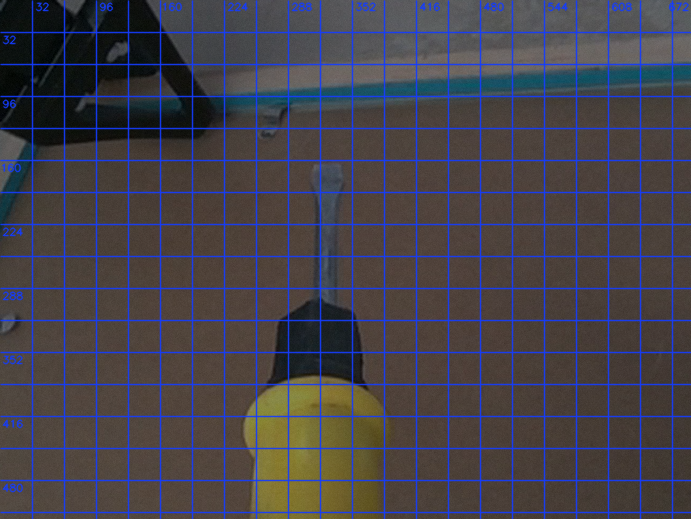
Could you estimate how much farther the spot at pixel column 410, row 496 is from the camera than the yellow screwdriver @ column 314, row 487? roughly 15.1 centimeters
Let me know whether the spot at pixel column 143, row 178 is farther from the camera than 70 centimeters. no
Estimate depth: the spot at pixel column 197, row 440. roughly 27.4 centimeters
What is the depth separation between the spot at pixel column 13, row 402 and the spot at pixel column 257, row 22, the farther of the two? roughly 10.1 centimeters
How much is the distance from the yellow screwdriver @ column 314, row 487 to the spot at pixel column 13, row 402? roughly 24.3 centimeters
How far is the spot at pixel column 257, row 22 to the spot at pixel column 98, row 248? roughly 14.1 centimeters
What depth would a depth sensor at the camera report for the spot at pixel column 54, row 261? roughly 34.0 centimeters
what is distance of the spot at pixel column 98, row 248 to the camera roughly 33.7 centimeters
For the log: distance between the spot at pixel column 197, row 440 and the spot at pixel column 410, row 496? roughly 7.5 centimeters
